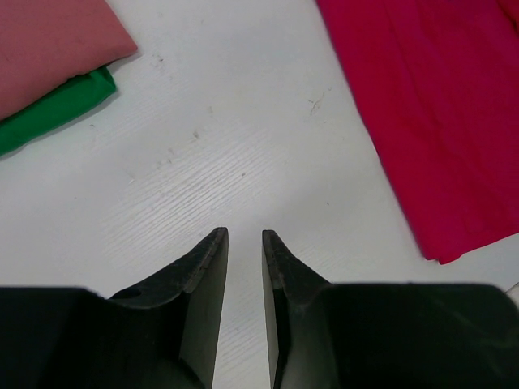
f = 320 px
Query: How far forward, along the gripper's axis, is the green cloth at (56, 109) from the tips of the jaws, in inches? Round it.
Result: 7 in
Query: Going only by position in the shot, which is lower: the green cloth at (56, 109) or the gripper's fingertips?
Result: the gripper's fingertips
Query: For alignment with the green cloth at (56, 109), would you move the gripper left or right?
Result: left
